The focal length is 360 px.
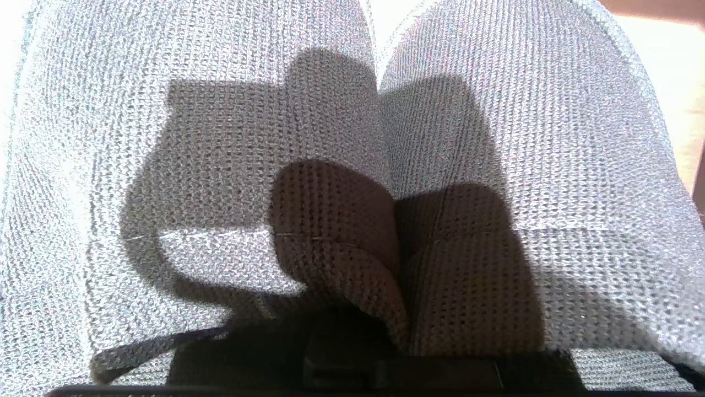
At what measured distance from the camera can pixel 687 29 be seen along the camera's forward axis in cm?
47.7

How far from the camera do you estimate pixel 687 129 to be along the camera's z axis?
49.8 cm

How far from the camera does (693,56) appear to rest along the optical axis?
0.483 metres

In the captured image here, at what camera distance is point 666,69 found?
486 mm

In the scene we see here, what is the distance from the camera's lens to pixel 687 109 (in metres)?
0.494
